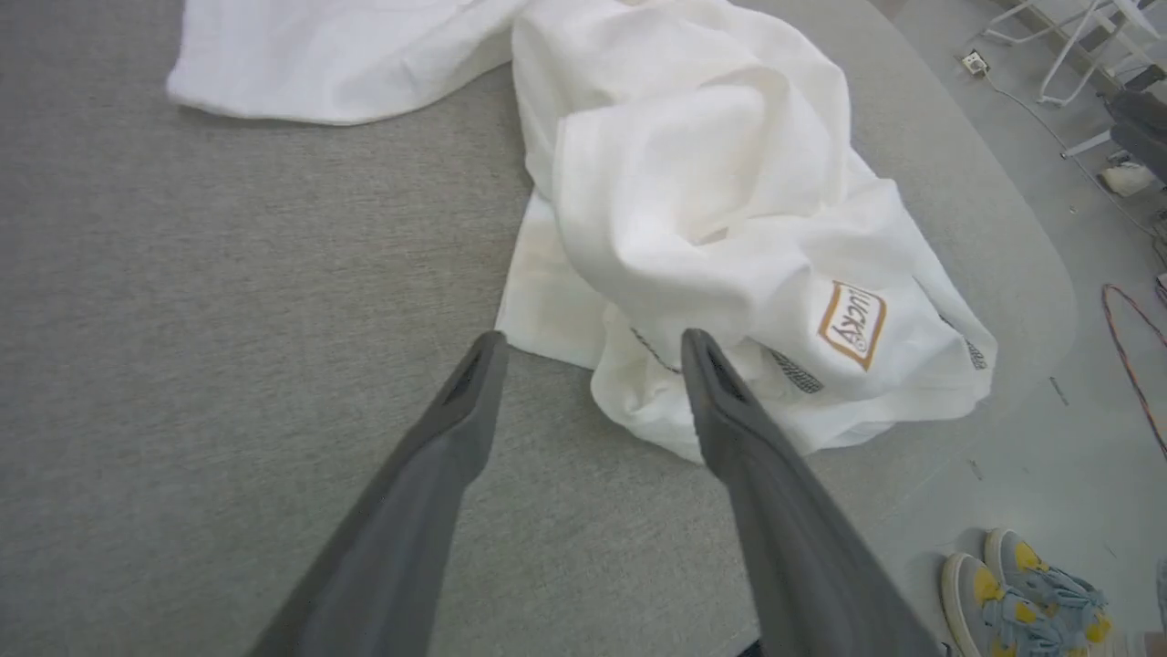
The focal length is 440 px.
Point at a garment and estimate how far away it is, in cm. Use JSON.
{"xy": [710, 202], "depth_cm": 15.3}
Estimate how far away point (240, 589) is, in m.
0.11
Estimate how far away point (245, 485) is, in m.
0.12
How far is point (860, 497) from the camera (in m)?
0.21
